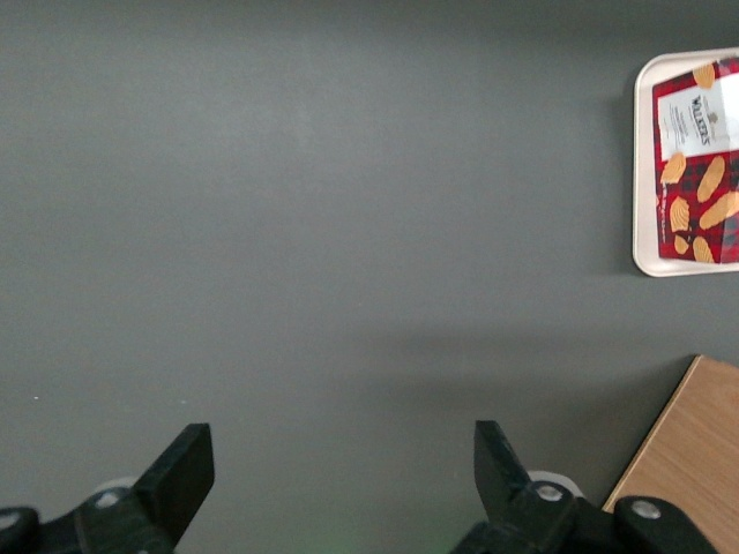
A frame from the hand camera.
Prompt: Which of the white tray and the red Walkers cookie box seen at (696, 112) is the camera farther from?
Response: white tray

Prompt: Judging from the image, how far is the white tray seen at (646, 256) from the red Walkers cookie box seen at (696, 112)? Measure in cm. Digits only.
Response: 17.6

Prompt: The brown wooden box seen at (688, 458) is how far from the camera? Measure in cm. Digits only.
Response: 53.3

